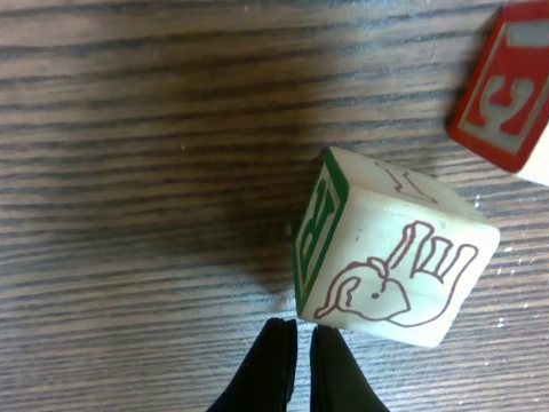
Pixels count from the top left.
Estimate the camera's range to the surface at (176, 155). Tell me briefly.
Depth: 3.5 inches.
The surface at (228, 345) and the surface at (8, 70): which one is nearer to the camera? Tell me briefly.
It looks like the surface at (8, 70) is nearer.
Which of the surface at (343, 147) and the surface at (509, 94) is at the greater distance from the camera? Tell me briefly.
That's the surface at (343, 147).
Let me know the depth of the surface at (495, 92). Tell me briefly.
That's 2.8 inches.
